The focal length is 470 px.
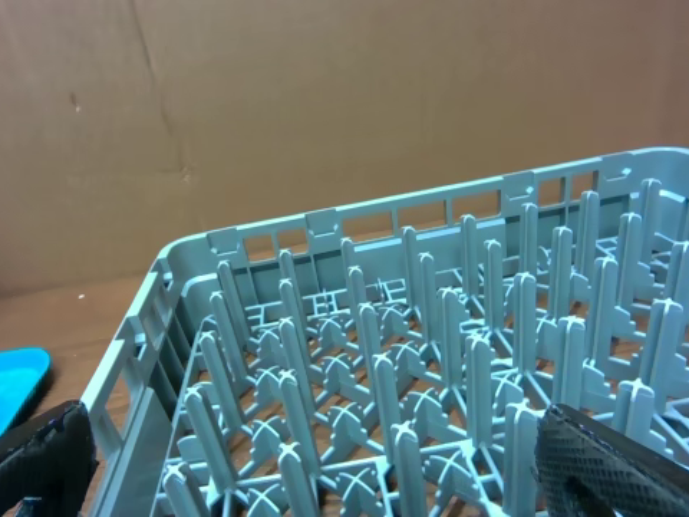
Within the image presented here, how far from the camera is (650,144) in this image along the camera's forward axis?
0.616 m

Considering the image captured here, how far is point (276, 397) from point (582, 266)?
297 millimetres

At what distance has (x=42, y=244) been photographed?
0.606 meters

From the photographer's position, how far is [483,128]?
0.589 meters

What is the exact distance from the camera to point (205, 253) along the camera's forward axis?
1.434 feet

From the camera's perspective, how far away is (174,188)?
58.8cm

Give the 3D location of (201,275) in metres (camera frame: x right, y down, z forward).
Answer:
(-0.138, 0.016, 0.442)

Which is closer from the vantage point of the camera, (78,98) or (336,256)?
(336,256)

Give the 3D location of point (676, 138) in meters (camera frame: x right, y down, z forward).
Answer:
(0.421, -0.152, 0.616)

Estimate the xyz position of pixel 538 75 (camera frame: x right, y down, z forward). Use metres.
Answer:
(0.230, -0.218, 0.567)

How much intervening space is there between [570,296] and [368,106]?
31.0 centimetres

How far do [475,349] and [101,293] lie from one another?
0.512 m

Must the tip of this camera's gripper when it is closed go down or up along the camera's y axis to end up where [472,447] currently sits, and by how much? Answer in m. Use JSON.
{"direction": "down", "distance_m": 0.079}

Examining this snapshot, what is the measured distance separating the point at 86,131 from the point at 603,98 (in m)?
0.633

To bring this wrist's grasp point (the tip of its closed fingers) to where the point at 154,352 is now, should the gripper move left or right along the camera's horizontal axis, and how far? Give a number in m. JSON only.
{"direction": "left", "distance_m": 0.133}

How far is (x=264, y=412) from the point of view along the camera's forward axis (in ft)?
1.187

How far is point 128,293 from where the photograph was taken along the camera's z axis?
0.581 metres

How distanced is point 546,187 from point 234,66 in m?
0.366

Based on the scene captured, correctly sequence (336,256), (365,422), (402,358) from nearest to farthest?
1. (365,422)
2. (402,358)
3. (336,256)

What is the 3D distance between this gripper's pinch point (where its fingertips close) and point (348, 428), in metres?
0.236

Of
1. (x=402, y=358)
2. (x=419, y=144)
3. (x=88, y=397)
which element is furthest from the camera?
(x=419, y=144)

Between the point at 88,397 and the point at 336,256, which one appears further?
the point at 336,256

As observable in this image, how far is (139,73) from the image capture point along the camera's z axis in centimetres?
52.4

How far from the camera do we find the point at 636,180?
1.488 ft

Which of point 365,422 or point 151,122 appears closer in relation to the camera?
point 365,422

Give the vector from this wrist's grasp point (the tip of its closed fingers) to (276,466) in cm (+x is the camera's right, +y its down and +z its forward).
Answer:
(-3.8, 9.9, 20.3)

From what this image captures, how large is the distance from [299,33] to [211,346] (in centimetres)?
38.0
